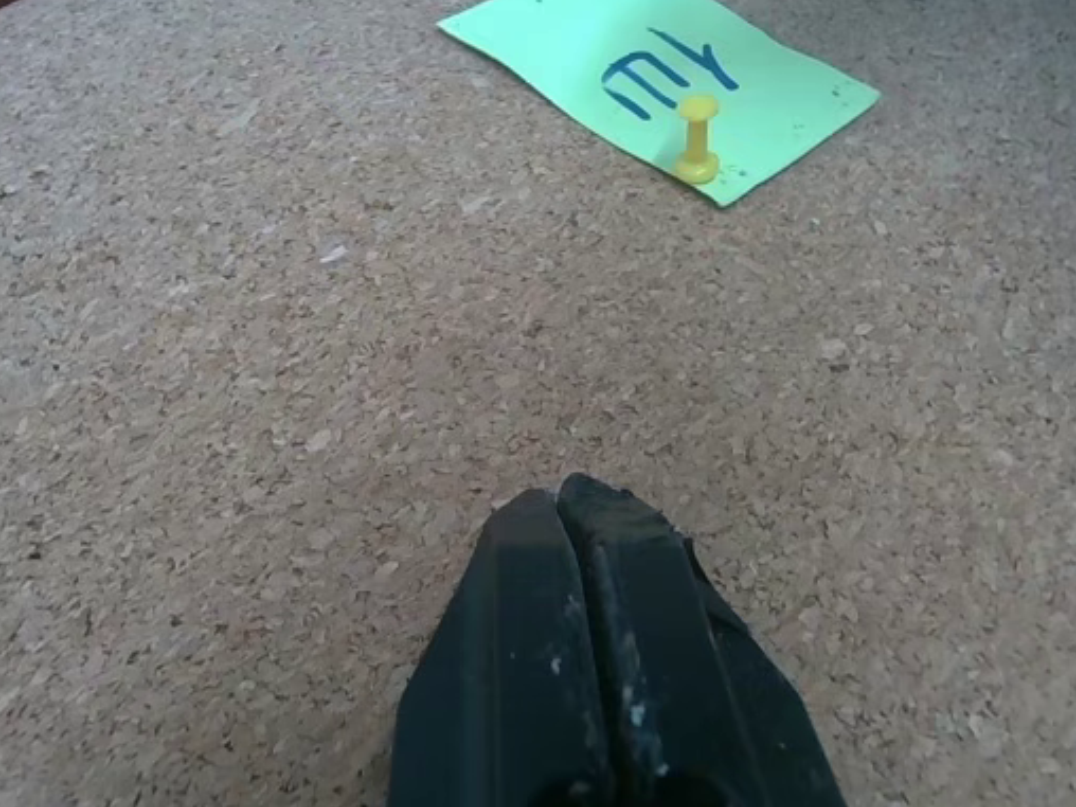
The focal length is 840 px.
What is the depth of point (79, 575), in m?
0.10
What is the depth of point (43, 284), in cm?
13.0
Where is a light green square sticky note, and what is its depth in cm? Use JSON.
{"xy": [613, 37], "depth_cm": 17.1}
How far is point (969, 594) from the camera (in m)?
0.10
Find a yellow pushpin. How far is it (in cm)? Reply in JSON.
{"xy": [697, 164], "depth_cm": 14.4}
